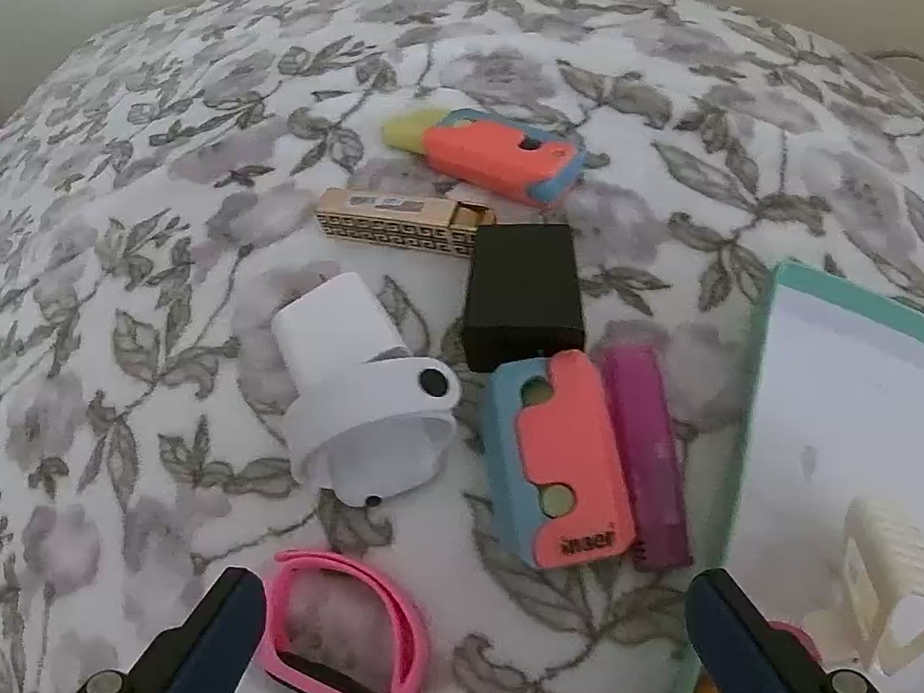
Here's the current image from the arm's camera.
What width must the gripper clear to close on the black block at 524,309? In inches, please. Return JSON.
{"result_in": 1.5}
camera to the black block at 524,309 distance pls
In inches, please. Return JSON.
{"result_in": 6.8}
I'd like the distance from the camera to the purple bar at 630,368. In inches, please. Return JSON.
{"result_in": 7.2}
